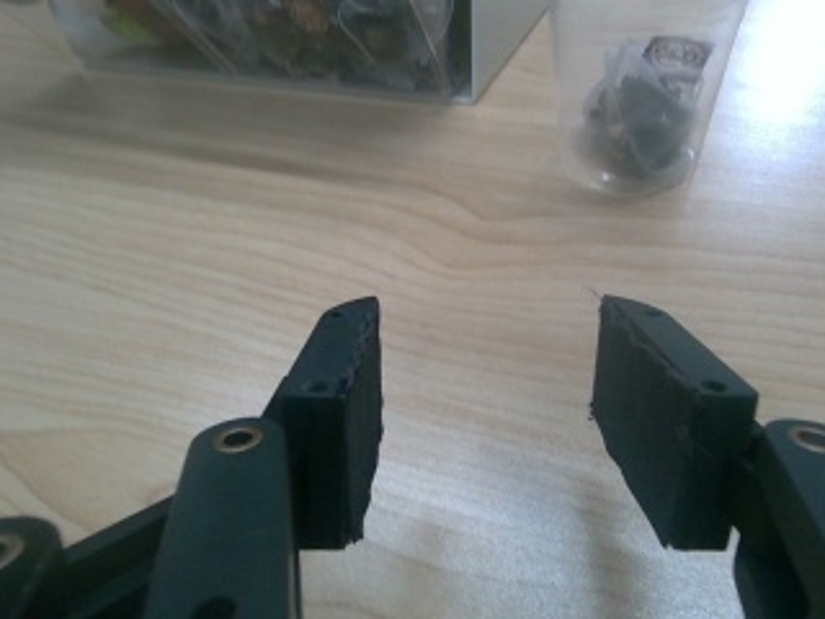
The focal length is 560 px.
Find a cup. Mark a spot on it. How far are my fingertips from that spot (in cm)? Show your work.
Where the fingertips would meet: pixel (486, 341), depth ≈ 11.2 cm
Cup: pixel (643, 50), depth ≈ 15.7 cm
Forward = object depth - fingertip depth = 15.7 - 11.2 = 4.5 cm
Right of the fingertips ≈ 4.8 cm
Down from the fingertips ≈ -7.9 cm
Distance = √(forward² + right² + down²) = √(4.5² + 4.8² + (-7.9)²) = 10.3 cm
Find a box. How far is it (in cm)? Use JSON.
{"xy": [421, 50], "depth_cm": 21.9}
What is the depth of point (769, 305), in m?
0.153
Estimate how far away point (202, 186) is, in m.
0.231
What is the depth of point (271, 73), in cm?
27.3
